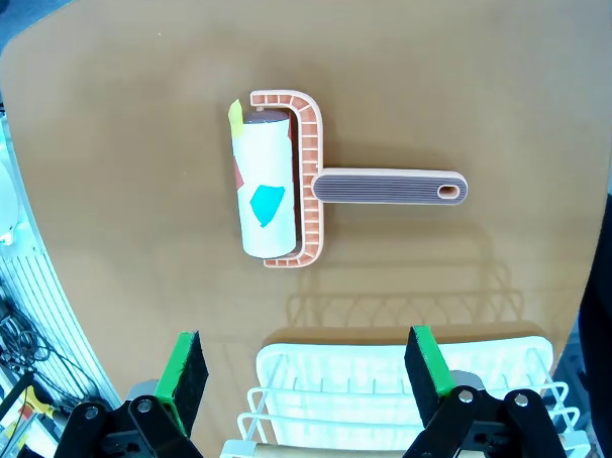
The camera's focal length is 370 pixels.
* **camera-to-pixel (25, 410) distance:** 653 millimetres.
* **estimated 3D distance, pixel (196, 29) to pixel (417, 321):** 318 millimetres.
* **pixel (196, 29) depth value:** 248 millimetres.
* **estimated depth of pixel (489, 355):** 323 millimetres.
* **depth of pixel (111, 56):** 264 millimetres.
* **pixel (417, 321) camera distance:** 327 millimetres.
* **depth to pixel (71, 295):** 390 millimetres.
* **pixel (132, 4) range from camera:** 242 millimetres.
